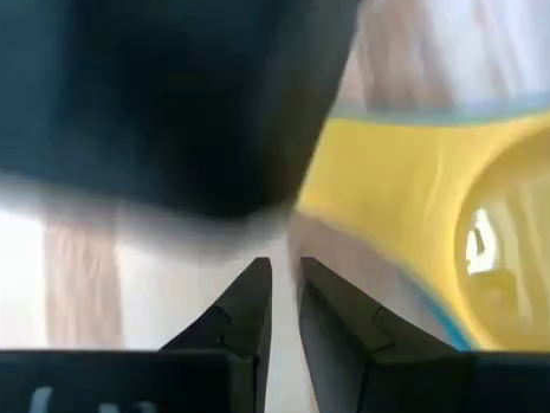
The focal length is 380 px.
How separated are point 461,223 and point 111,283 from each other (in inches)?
6.43

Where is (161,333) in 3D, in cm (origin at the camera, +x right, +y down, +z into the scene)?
(-5.5, 6.2, 18.3)

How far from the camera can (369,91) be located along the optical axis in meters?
0.17

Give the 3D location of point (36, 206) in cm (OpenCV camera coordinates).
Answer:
(-13.5, 0.0, 20.7)

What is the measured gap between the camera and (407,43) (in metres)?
0.17

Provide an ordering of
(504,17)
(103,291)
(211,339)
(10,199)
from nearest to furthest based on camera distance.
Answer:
(211,339)
(504,17)
(103,291)
(10,199)

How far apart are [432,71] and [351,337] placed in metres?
0.14

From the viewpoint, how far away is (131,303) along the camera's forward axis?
18.8 centimetres

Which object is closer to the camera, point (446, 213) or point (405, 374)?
point (405, 374)

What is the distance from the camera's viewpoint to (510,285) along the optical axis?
14.6cm

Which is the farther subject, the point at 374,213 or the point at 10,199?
the point at 10,199

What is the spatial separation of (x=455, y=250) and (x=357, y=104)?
0.07 meters

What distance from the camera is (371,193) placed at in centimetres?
15.1

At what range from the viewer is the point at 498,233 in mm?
148

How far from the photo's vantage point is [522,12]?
163 mm

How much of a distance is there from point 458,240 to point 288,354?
0.277ft

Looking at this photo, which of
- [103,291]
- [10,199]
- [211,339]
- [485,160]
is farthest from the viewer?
[10,199]

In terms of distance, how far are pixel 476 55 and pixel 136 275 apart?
18.3 cm

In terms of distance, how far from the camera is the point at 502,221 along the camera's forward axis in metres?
0.15

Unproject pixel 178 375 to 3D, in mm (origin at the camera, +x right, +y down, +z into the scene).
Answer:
(-9, 15, 33)

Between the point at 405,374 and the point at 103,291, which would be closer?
the point at 405,374

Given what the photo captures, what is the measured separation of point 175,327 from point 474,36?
0.18 meters

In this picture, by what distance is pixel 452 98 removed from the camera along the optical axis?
16.5cm
